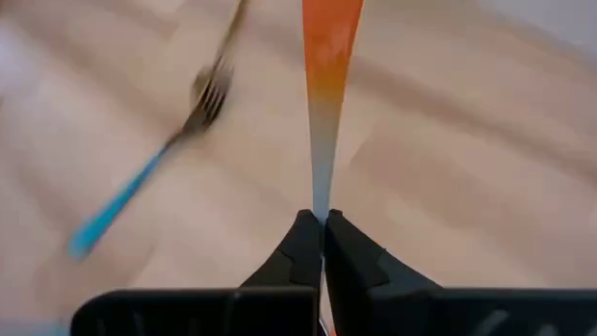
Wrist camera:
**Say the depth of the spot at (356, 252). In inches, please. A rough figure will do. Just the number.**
3

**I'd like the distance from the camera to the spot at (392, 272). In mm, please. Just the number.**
64

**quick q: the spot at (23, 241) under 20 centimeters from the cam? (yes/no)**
No.

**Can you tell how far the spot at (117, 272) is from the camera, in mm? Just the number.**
245

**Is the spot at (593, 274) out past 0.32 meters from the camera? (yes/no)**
No.

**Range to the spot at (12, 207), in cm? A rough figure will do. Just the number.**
29

